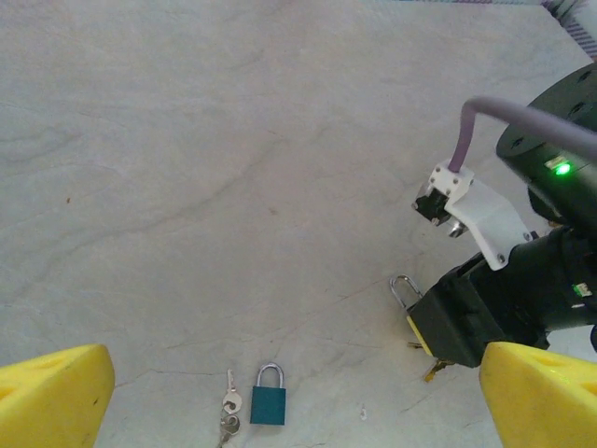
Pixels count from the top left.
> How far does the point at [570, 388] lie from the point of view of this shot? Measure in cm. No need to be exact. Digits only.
7
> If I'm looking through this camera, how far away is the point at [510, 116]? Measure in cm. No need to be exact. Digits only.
16
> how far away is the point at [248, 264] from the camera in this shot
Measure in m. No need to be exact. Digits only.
0.32
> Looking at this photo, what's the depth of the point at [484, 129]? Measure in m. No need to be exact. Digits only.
0.47
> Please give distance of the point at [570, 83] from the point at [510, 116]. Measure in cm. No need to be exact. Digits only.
4
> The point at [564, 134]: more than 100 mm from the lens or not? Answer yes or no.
Yes
